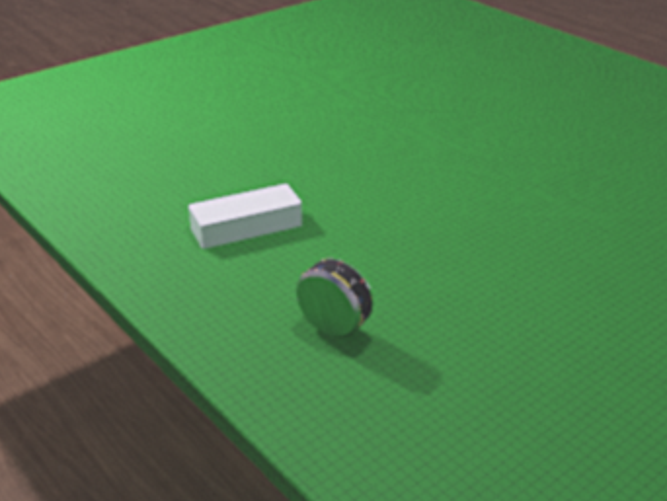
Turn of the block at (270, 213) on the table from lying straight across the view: 24°
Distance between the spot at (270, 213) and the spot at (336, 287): 24 centimetres
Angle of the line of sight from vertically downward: 56°
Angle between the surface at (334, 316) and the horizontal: 90°
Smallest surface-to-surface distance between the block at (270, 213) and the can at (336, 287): 17 centimetres
